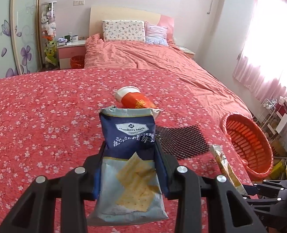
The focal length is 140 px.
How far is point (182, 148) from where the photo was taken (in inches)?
10.41

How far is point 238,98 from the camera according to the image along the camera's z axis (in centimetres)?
113.1

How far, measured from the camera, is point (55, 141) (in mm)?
209

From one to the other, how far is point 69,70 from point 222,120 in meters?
0.553

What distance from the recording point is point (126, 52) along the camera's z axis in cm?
141.1

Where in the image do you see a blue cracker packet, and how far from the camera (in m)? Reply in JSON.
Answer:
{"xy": [130, 162], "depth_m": 0.099}

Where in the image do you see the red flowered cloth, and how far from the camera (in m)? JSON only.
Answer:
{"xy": [22, 122], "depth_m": 0.211}

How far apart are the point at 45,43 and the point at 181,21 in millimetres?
2427

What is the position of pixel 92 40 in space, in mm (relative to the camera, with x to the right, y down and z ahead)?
(-642, -990, 1477)

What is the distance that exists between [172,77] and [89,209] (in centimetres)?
49.2

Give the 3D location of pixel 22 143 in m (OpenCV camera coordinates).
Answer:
(-0.234, 0.056, 0.180)

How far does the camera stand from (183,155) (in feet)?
0.832

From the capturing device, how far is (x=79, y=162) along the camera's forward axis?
197 millimetres

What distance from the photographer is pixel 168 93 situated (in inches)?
16.13

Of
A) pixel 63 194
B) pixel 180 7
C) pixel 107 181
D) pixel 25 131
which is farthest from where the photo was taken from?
pixel 180 7

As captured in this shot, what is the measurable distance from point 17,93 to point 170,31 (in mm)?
2462

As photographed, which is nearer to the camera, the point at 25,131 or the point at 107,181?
the point at 107,181

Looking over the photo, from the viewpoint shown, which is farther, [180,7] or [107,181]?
[180,7]

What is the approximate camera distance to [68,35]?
1.576 m
